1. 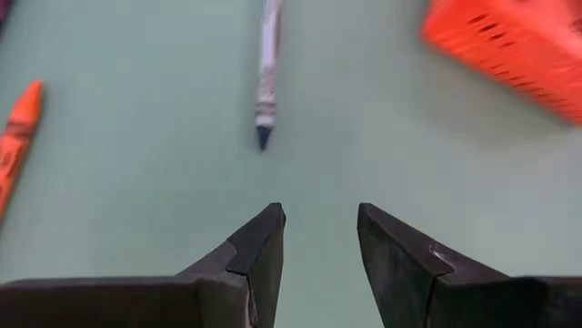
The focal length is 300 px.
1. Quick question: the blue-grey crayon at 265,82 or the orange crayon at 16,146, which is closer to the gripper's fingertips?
blue-grey crayon
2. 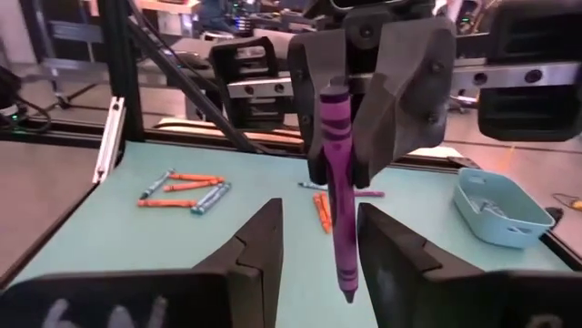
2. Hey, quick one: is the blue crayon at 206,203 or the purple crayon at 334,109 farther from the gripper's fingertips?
blue crayon
